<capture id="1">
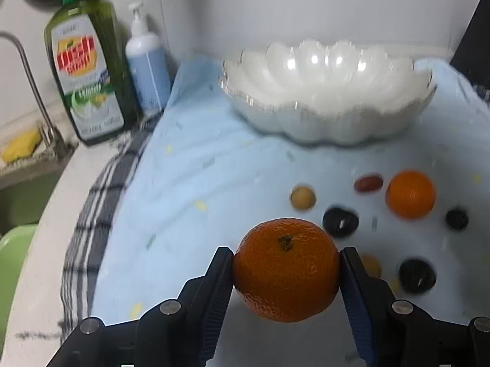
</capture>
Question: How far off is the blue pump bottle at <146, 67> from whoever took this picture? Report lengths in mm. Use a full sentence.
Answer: Seen from the camera, the blue pump bottle at <146, 67> lies at a depth of 356 mm.

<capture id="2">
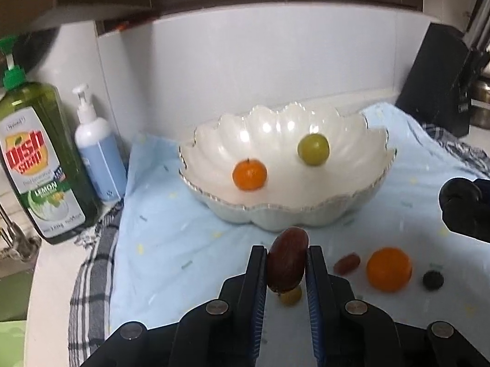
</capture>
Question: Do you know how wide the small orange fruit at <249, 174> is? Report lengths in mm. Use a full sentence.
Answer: Edge to edge, the small orange fruit at <249, 174> spans 48 mm.

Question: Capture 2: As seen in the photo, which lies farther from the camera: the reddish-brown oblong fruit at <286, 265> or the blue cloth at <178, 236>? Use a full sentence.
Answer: For the reddish-brown oblong fruit at <286, 265> versus the blue cloth at <178, 236>, the deeper object is the blue cloth.

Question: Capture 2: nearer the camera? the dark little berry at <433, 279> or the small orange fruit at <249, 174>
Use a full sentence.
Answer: Of the two, the dark little berry at <433, 279> and the small orange fruit at <249, 174>, the one nearest the camera is the dark little berry.

